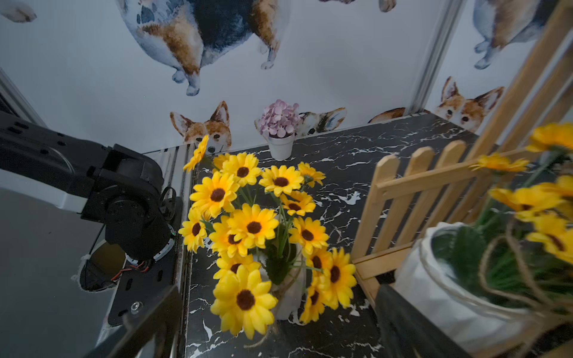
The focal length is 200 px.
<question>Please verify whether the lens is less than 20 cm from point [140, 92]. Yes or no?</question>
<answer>no</answer>
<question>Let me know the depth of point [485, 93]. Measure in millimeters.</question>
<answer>501 mm</answer>
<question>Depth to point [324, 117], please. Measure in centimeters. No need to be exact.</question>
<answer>61 cm</answer>
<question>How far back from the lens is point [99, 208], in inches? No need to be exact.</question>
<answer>9 in</answer>
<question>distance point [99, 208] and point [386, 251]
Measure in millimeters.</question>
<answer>352 mm</answer>
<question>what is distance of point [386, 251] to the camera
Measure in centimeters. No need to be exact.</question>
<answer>27 cm</answer>
